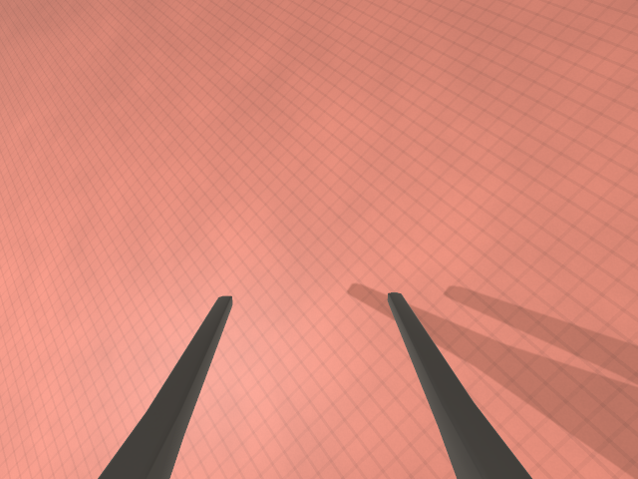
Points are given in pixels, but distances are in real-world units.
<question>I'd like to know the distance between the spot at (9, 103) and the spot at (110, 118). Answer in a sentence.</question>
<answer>The estimated distance from the spot at (110, 118) to the spot at (9, 103) is 18.7 cm.</answer>
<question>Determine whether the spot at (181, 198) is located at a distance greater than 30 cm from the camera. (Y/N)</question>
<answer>N.</answer>
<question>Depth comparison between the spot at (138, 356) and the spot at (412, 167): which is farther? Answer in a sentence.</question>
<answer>Comparing how far the spot at (138, 356) and the spot at (412, 167) are from the camera, the farther is the spot at (138, 356).</answer>
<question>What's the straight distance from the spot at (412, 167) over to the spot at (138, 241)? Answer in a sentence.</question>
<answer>In the real scene, the spot at (412, 167) and the spot at (138, 241) are separated by 20.6 cm, point to point.</answer>
